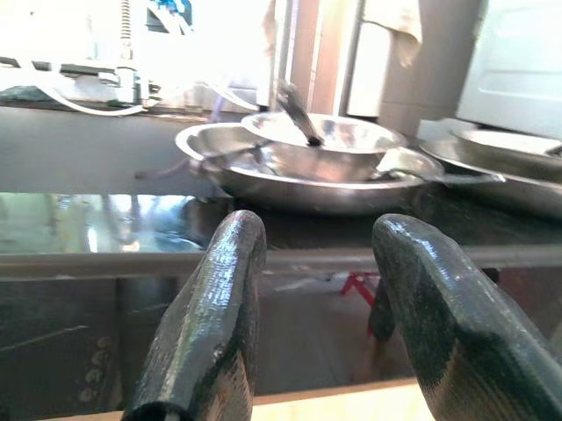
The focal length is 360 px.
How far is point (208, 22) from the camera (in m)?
0.61
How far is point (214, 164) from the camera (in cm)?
22.8
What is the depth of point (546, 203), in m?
0.26
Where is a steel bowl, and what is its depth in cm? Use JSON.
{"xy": [247, 179], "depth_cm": 21.5}
